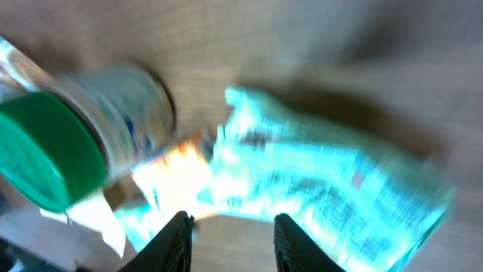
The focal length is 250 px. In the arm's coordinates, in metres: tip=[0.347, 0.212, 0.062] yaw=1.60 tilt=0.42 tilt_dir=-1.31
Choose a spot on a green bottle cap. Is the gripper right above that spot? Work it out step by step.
Green bottle cap: at (53, 166)
Where the gripper would land: (270, 167)
Gap right in the image ≈ -0.084 m
Gap up in the image ≈ 0.012 m
Image right, in the arm's axes = (cos(yaw), sin(yaw)) = (cos(1.60), sin(1.60)) = (-0.029, 1.000)
Image up, in the arm's axes = (-sin(yaw), cos(yaw)) = (-1.000, -0.029)
Move = gap right × image right + gap up × image up = -0.084 × (-0.029, 1.000) + 0.012 × (-1.000, -0.029) = (-0.010, -0.084) m
New position = tip + move = (0.347, 0.212) + (-0.010, -0.084) = (0.337, 0.128) m
Distance to move = √((-0.010)² + (-0.084)²) = 0.085 m
Lined up (within 0.02 m)? 0.085 ≥ 0.02, so no
